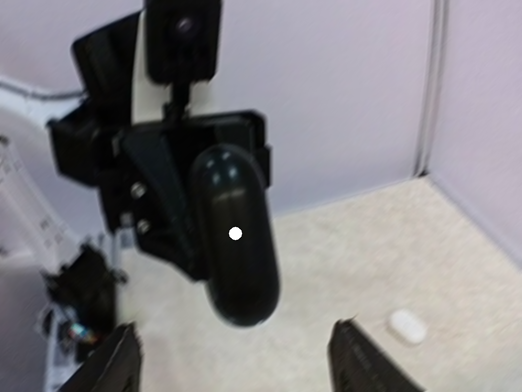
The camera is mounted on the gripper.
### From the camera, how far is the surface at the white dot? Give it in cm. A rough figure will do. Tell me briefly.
I'd say 12 cm.

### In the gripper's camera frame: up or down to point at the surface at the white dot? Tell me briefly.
Up.

